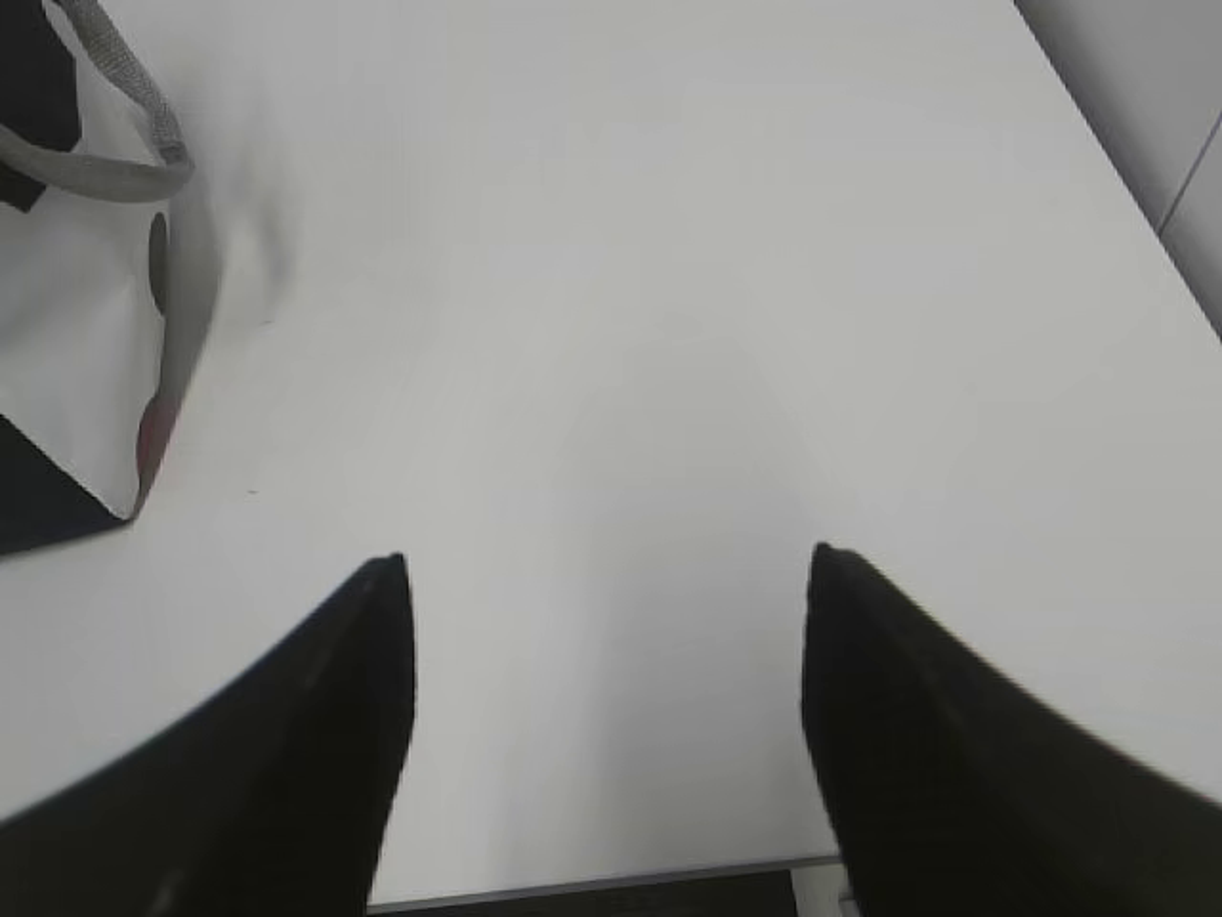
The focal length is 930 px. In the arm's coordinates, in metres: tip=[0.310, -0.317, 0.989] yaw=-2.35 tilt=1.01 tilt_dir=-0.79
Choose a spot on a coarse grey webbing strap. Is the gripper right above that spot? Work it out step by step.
Coarse grey webbing strap: pixel (90, 176)
Going straight down, the gripper lands at: (578, 880)
Offset right in the picture ~ -0.185 m
Offset up in the picture ~ 0.228 m
Picture right, in the arm's axes = (cos(yaw), sin(yaw)) = (cos(-2.35), sin(-2.35)) = (-0.703, -0.711)
Picture up, in the arm's axes = (-sin(yaw), cos(yaw)) = (0.711, -0.703)
Move = offset right * picture right + offset up * picture up = -0.185 * (-0.703, -0.711) + 0.228 * (0.711, -0.703) = (0.292, -0.029) m
New position = tip + move = (0.310, -0.317) + (0.292, -0.029) = (0.602, -0.346) m
Distance to move = sqrt(0.292**2 + (-0.029)**2) = 0.293 m
Lined up (within 0.02 m)? 0.293 >= 0.02, so no
